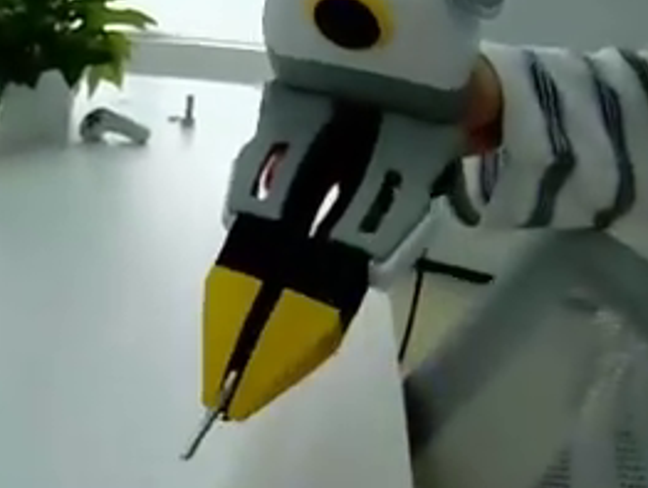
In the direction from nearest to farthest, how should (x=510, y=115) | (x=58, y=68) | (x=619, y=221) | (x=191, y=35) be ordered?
(x=510, y=115), (x=619, y=221), (x=58, y=68), (x=191, y=35)

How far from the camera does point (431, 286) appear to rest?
7.920 feet

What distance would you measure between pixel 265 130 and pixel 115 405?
0.180 metres

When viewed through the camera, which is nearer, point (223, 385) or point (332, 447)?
point (223, 385)

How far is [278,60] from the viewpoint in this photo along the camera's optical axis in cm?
19.3

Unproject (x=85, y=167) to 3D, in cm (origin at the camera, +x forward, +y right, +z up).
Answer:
(68.0, -32.9, 11.7)

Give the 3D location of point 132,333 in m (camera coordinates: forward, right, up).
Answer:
(0.340, -0.131, -0.060)

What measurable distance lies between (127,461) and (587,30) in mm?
2604

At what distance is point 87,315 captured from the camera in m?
0.348

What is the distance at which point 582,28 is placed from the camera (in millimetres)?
2125

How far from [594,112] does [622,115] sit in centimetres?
2.1

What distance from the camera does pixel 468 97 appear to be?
0.181 m

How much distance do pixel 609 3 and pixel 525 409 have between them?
253.7cm

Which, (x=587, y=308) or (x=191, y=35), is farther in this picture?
(x=191, y=35)

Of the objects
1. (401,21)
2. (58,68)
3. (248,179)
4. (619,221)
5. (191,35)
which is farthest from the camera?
(191,35)

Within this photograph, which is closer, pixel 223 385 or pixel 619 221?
pixel 223 385

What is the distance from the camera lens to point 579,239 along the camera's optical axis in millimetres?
290

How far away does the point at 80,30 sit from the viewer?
2.487 ft

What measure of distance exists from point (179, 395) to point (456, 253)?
2348 mm

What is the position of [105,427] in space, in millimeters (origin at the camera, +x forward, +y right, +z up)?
(254, -117, -99)

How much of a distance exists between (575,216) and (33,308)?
368mm

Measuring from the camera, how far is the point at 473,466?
30.1 cm

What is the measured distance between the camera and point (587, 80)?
10.08 inches
